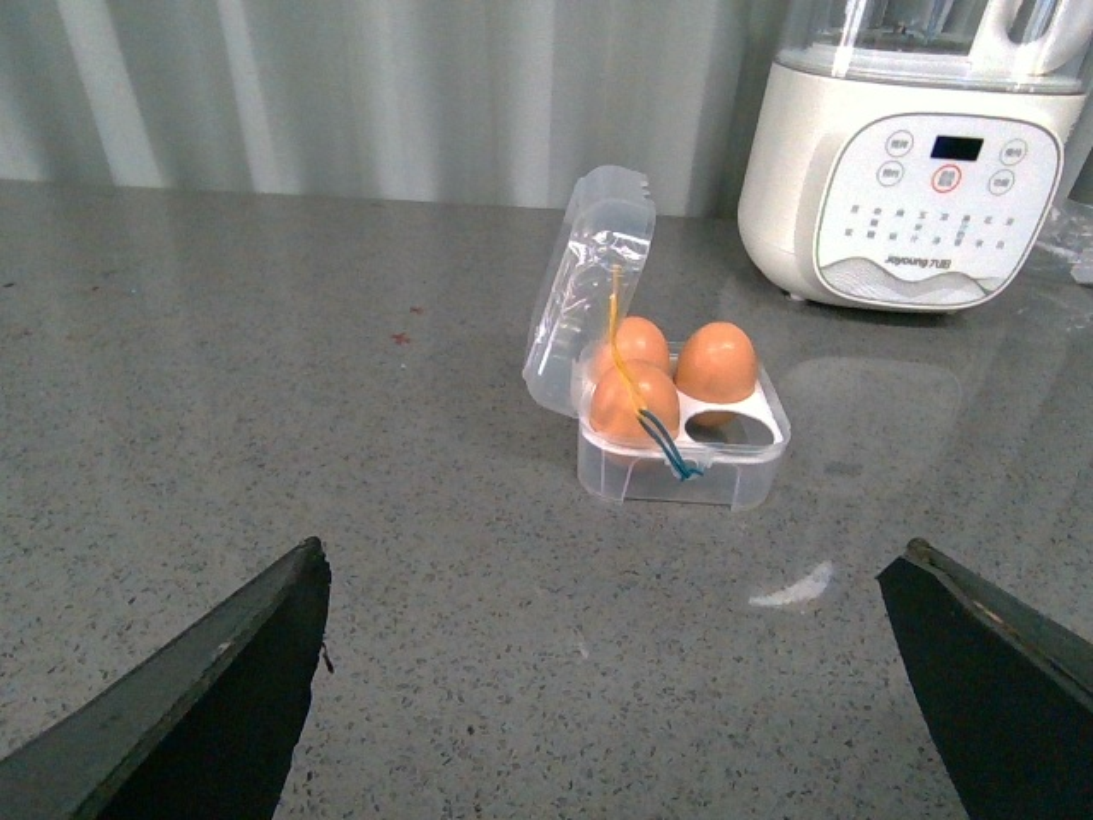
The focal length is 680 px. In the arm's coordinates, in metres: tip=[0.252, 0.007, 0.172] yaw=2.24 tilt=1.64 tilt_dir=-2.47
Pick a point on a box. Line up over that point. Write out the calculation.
Box: pixel (683, 463)
Going straight down, the gripper lands: below the image
Gap right in the image ≈ 0.054 m
Gap up in the image ≈ 0.180 m
Image right, in the arm's axes = (cos(yaw), sin(yaw)) = (cos(2.24), sin(2.24)) = (-0.620, 0.784)
Image up, in the arm's axes = (-sin(yaw), cos(yaw)) = (-0.784, -0.620)
Move = gap right × image right + gap up × image up = 0.054 × (-0.620, 0.784) + 0.180 × (-0.784, -0.620) = (-0.175, -0.069) m
Goal = tip + move = (0.252, 0.007) + (-0.175, -0.069) = (0.077, -0.062) m
Distance to move = √((-0.175)² + (-0.069)²) = 0.188 m
Already lined up (within 0.02 m)? 0.188 ≥ 0.02, so no
